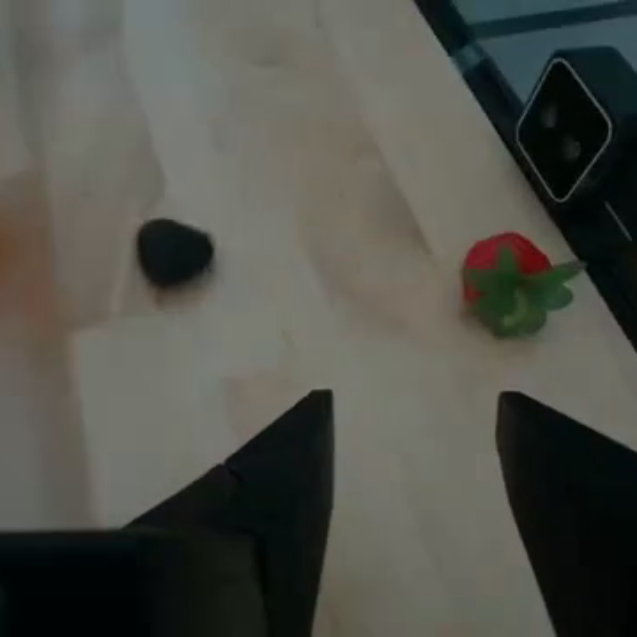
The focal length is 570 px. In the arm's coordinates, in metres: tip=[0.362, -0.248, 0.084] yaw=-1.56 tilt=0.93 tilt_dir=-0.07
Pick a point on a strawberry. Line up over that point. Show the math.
Strawberry: at (506, 282)
Where the gripper would land: (373, 525)
Gap right in the image: about 0.043 m
Gap up in the image: about 0.076 m
Image right, in the arm's axes = (cos(yaw), sin(yaw)) = (cos(-1.56), sin(-1.56)) = (0.011, -1.000)
Image up, in the arm's axes = (-sin(yaw), cos(yaw)) = (1.000, 0.011)
Move = gap right * image right + gap up * image up = 0.043 * (0.011, -1.000) + 0.076 * (1.000, 0.011) = (0.076, -0.042) m
Goal = tip + move = (0.362, -0.248) + (0.076, -0.042) = (0.438, -0.290) m
Distance to move = sqrt(0.076^2 + (-0.042)^2) = 0.087 m
Lined up to begin with (within 0.02 m)? 0.087 >= 0.02, so no
